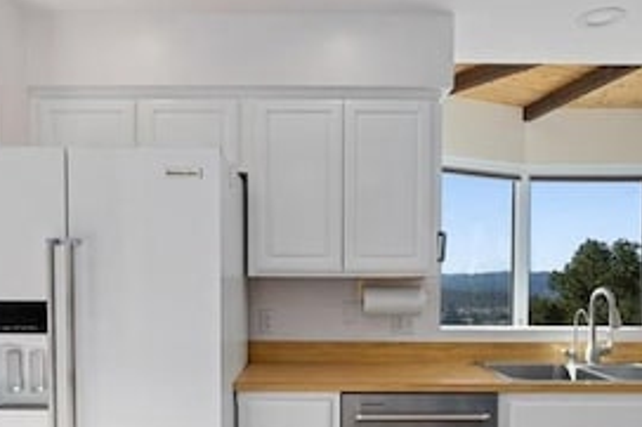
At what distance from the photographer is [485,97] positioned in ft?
19.7

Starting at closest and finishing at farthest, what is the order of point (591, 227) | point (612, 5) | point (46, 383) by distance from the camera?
point (46, 383) → point (612, 5) → point (591, 227)

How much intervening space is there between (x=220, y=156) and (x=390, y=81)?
1038 mm

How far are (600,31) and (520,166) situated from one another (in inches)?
115

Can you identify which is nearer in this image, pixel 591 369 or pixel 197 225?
pixel 197 225

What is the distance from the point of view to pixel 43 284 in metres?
2.33

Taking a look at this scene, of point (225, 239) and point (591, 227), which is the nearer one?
point (225, 239)

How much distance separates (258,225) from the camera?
9.97ft

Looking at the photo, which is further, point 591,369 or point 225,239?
point 591,369

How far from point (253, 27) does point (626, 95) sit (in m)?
3.98

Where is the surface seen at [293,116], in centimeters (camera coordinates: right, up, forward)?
(-13, 42, 311)

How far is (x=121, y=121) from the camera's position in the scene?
3087mm

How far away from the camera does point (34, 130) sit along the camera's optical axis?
3059mm

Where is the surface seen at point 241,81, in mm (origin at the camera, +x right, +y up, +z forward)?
(-362, 578, 3123)

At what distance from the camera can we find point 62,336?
2.29 m

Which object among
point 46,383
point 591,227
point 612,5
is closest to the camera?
point 46,383

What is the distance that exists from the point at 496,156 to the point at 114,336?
4444 mm

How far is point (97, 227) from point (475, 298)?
155 inches

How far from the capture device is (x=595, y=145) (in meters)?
6.26

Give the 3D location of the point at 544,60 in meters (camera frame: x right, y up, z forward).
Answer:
(1.17, 0.78, 3.71)

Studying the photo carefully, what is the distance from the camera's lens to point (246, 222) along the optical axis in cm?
304

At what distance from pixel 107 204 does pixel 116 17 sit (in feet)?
3.71

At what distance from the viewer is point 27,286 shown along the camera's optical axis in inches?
91.7
